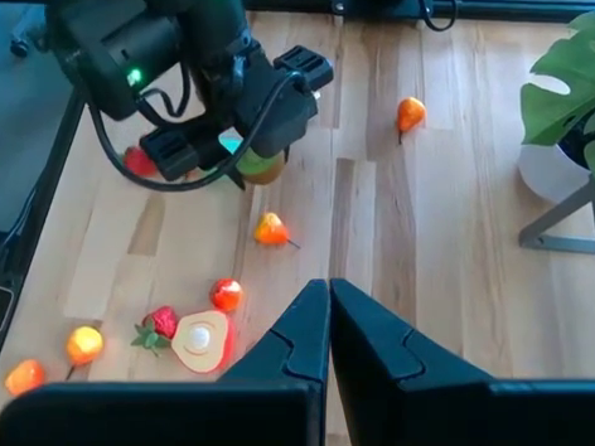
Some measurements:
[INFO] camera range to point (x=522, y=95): 31 centimetres
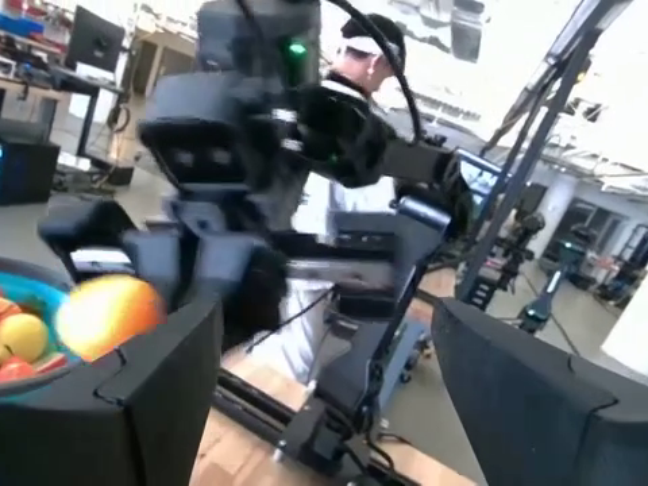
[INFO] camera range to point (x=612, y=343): 493 centimetres
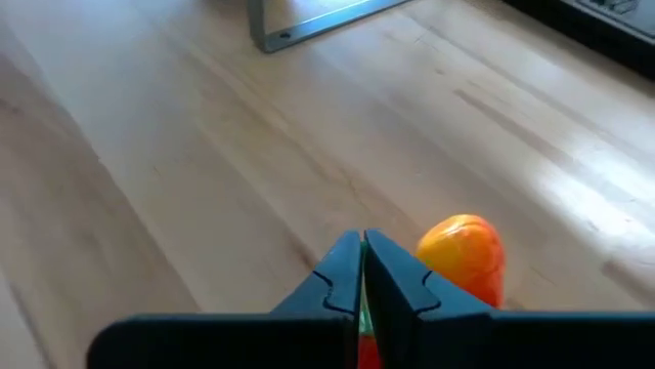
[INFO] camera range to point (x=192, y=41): 20 centimetres
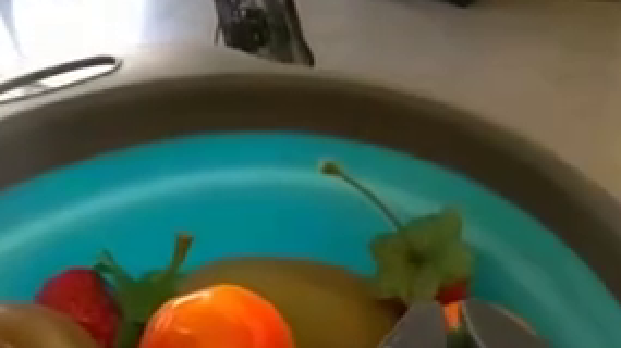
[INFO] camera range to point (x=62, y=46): 252 centimetres
